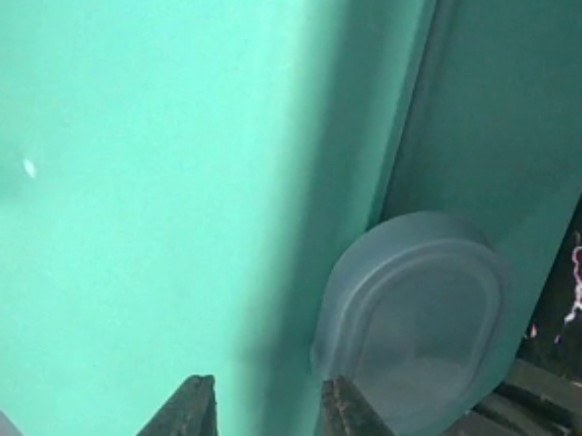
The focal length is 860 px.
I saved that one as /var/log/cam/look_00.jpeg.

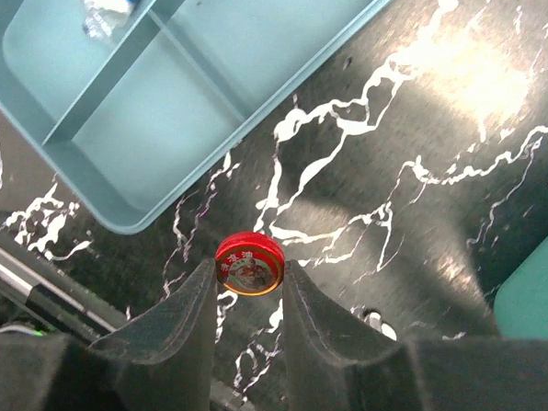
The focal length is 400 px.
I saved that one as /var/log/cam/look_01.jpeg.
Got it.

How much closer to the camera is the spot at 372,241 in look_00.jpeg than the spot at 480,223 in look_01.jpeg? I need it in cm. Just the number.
6
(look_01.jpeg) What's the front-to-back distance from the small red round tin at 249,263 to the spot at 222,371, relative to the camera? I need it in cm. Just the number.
15
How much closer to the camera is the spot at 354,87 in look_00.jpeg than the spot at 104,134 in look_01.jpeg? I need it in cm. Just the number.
11
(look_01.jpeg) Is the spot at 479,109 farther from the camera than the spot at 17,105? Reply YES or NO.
NO
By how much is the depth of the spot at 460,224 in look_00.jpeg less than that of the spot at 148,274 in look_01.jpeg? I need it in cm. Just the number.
11
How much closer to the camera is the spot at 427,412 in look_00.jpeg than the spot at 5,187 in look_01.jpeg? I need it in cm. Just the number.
10
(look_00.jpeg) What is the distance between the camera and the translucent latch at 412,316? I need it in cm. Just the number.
16
